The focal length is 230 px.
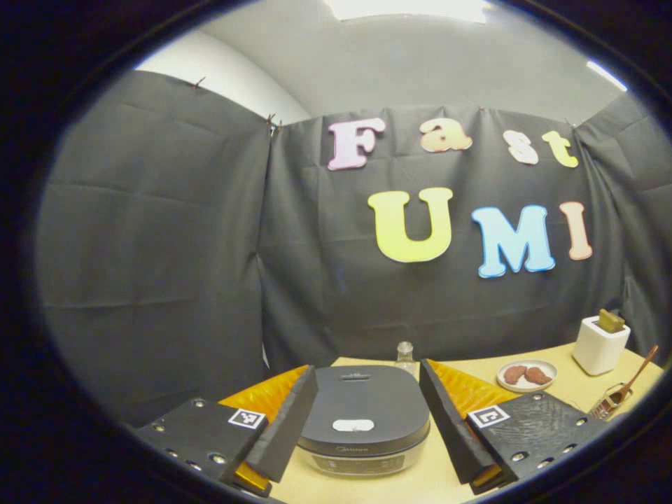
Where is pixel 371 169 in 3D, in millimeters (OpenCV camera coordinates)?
(157, -445, 978)

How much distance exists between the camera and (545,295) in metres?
0.610

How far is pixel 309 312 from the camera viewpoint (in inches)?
36.81

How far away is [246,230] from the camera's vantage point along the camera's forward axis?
104.8 centimetres

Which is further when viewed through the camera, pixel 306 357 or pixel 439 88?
pixel 439 88

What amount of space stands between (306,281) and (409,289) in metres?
0.435

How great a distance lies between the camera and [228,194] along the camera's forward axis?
96.5 centimetres

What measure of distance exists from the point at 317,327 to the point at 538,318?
972 millimetres

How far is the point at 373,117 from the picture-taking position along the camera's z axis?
1045mm

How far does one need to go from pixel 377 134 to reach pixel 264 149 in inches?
26.93

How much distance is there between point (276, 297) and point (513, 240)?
109.0cm

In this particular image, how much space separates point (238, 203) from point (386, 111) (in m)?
1.002

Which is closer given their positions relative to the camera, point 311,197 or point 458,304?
point 458,304

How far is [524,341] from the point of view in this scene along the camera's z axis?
24.09 inches

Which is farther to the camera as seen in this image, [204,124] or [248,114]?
[248,114]

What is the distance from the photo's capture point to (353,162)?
40.17 inches

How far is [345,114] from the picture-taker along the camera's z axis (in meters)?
1.112

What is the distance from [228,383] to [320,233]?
2.896ft

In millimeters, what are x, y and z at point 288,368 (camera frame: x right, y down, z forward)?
(-254, 640, 940)

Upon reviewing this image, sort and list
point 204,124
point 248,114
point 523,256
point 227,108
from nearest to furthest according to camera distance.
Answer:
point 523,256, point 204,124, point 227,108, point 248,114

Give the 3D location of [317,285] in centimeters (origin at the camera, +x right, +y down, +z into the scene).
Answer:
(-8.1, 16.4, 94.2)

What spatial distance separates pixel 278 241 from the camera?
3.478 ft

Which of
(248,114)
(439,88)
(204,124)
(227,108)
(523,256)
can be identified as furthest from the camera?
(439,88)
